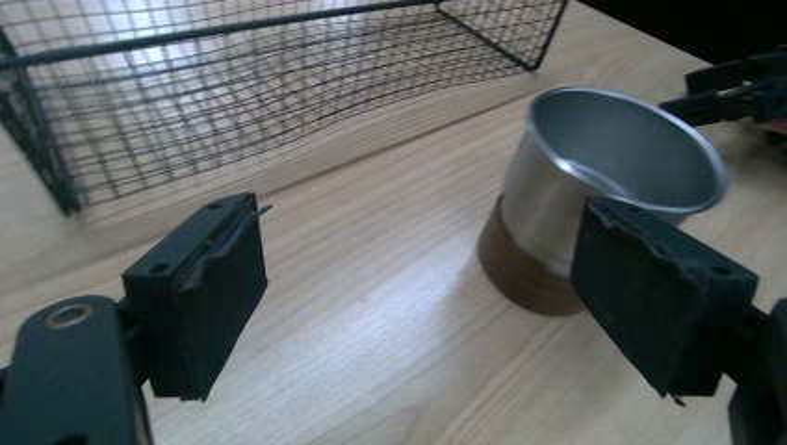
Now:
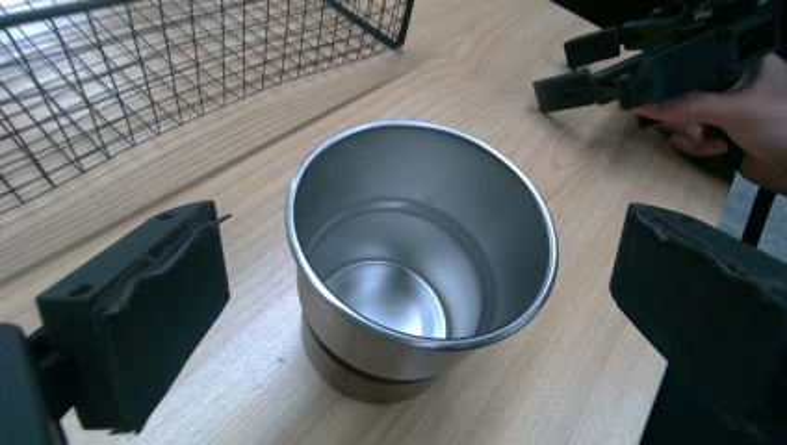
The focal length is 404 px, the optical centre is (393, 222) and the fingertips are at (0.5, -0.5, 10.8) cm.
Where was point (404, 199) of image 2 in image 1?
[575, 159]
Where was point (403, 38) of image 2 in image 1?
[540, 62]
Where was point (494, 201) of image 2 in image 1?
[658, 153]
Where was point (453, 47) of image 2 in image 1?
[580, 74]
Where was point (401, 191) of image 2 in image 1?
[573, 152]
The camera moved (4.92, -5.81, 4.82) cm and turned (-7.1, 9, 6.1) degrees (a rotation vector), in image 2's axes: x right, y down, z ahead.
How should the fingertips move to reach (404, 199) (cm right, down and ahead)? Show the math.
In image 1: (575, 159)
Lens distortion: small
Corrected for the turn = (575, 159) rotated by (7.1, -9, -6.1) degrees = (497, 96)
Parallax in y = 96 - 199 = -103 px
Pixels from centre = 96 - 222 = -126 px
Depth = (focal length * move down - pixels from centre * move ahead) / parallax = (404 * (-5.81) - (-126) * 4.82) / (-103) = (-2347.24 - (-607.32)) / (-103) = -1739.92 / (-103) = 16.9 cm
Right of the camera = (x - centre x) * depth / focal length = (404 - 393) * 16.9 / 404 = 0.5 cm
Down from the camera = (y - centre y) * depth / focal length = (199 - 222) * 16.9 / 404 = -1.0 cm
Offset = (right, down, depth) - fingertips = (0.5, -1.0, 16.9) - (0.5, -0.5, 10.8) = (0.0, -0.5, 6.1) cm
Is that point where the fingertips would close? no
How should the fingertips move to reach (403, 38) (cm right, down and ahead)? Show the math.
In image 1: (540, 62)
Lens distortion: small
Corrected for the turn = (540, 62) rotated by (7.1, -9, -6.1) degrees = (458, -3)
Parallax in x = 458 - 403 = 55 px
Pixels from centre = 458 - 393 = 65 px
Depth = (focal length * move right - pixels from centre * move ahead) / parallax = (404 * 4.92 - 65 * 4.82) / 55 = (1987.68 - 313.3) / 55 = 1674.38 / 55 = 30.4 cm
Right of the camera ~ 0.8 cm
Down from the camera ~ -14.1 cm
Offset = (right, down, depth) - fingertips = (0.8, -14.1, 30.4) - (0.5, -0.5, 10.8) = (0.3, -13.6, 19.6) cm
Is that point where the fingertips would close? no
